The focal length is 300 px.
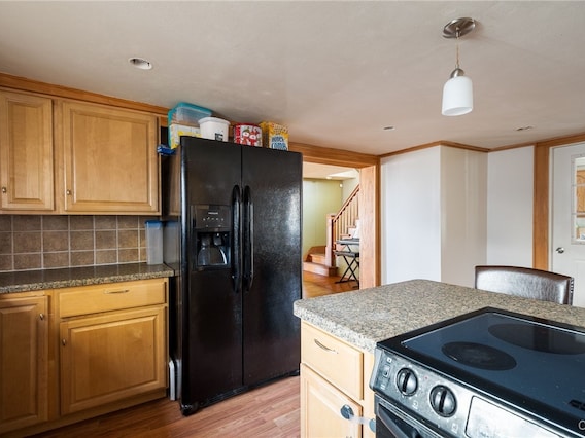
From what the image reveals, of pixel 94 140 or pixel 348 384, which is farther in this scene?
pixel 94 140

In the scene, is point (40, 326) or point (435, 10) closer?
point (435, 10)

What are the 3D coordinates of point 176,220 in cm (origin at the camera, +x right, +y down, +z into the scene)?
(-76, 1, 198)

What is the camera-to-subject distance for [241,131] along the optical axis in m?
2.32

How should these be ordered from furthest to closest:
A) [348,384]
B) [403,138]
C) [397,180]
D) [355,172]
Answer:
[355,172]
[397,180]
[403,138]
[348,384]

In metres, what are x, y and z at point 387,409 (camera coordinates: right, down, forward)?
(0.25, 0.51, 0.81)

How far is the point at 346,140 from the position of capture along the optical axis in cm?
325

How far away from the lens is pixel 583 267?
10.2 ft

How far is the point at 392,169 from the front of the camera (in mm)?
3939

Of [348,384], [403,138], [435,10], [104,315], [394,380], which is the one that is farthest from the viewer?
[403,138]

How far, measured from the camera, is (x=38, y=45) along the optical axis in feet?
4.83

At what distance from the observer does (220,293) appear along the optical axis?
6.63 ft

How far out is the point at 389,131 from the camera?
2.93m

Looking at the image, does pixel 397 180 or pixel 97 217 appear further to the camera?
pixel 397 180

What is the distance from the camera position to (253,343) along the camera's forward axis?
217cm

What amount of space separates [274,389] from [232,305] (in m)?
0.74

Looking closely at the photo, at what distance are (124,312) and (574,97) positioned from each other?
3.39 meters

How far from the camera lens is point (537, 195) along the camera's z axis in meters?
3.42

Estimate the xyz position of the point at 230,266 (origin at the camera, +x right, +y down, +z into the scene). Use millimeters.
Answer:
(-422, 323, 2050)

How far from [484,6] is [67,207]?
2471 millimetres

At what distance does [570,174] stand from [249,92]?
3.44m

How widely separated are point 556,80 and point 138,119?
9.07 ft

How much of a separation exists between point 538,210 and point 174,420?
403cm
